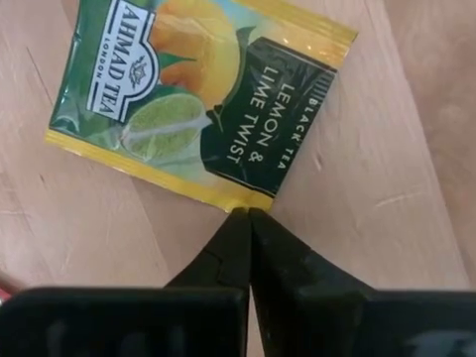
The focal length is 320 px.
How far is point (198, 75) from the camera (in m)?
0.089
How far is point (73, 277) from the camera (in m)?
0.116
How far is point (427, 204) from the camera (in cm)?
9.5
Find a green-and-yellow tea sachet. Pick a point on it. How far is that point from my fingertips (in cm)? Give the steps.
Where the fingertips would meet: pixel (246, 231), depth ≈ 10.9 cm
Green-and-yellow tea sachet: pixel (199, 75), depth ≈ 8.9 cm
Forward = object depth - fingertip depth = 8.9 - 10.9 = -2.0 cm
Right of the fingertips ≈ -1.5 cm
Down from the fingertips ≈ -4.6 cm
Straight-line distance = √(forward² + right² + down²) = √((-2.0)² + (-1.5)² + (-4.6)²) = 5.2 cm
